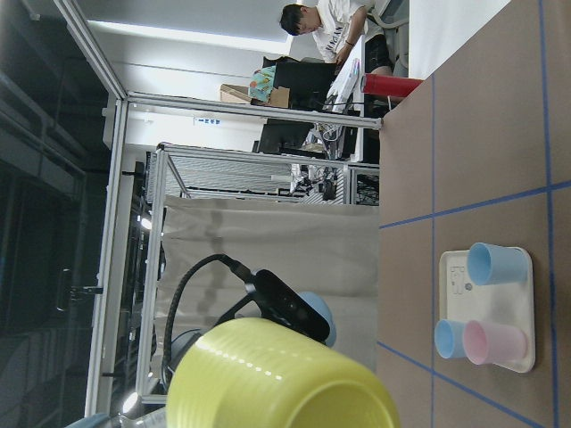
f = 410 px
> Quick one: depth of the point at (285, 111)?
I'd estimate 1.455 meters.
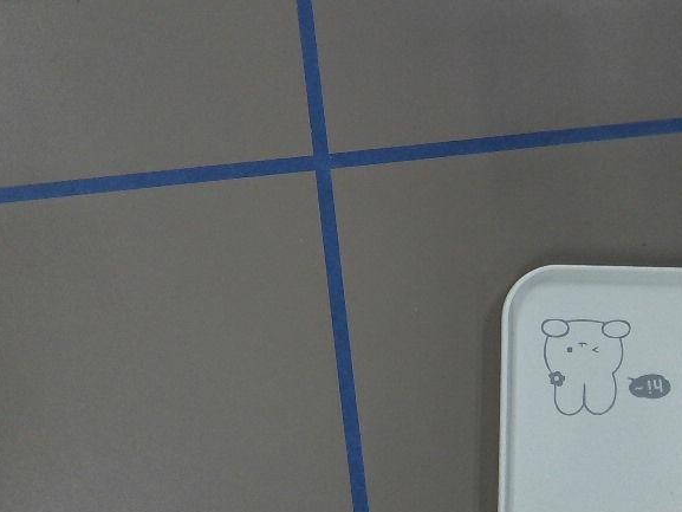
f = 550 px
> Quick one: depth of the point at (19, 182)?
I'd estimate 0.355 meters.
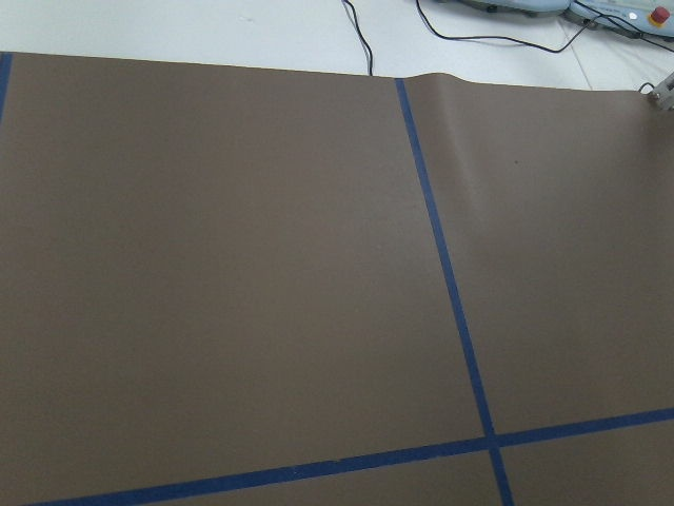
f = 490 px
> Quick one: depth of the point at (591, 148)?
I'd estimate 0.593 meters.
